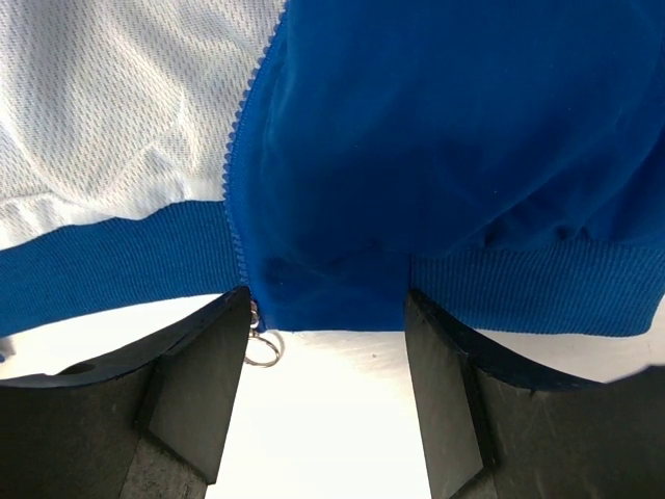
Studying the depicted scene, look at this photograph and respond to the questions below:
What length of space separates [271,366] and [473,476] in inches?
5.03

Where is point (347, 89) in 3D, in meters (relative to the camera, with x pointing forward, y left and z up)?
(0.095, -0.001, 0.036)

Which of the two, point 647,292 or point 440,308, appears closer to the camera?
point 440,308

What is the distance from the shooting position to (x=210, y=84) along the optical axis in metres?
0.127

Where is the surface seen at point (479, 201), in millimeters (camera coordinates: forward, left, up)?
(112, -38, 12)

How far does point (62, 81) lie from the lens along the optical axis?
12.5 cm

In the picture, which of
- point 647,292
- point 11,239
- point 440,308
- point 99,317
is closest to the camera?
point 440,308

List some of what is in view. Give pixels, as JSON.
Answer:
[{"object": "zipper pull ring", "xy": [263, 348]}]

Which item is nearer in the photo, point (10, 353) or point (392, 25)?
point (392, 25)

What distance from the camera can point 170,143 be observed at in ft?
0.449

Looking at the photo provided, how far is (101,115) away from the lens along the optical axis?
0.132 m

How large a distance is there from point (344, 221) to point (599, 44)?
75 mm

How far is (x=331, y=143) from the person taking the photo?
0.103 m

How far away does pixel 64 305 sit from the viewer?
0.179 metres

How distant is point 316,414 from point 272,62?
0.504ft

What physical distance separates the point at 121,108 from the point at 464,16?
0.108m

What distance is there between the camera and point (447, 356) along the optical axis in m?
0.089

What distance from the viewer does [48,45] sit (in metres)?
0.120
